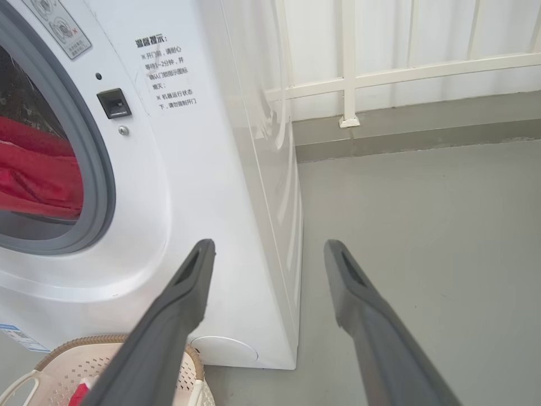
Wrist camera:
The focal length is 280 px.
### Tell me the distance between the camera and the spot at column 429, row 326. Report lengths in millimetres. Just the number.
499

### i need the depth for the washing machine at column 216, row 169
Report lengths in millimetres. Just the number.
234

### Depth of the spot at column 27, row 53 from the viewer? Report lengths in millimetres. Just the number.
209

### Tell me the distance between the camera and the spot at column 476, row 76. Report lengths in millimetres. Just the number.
1160

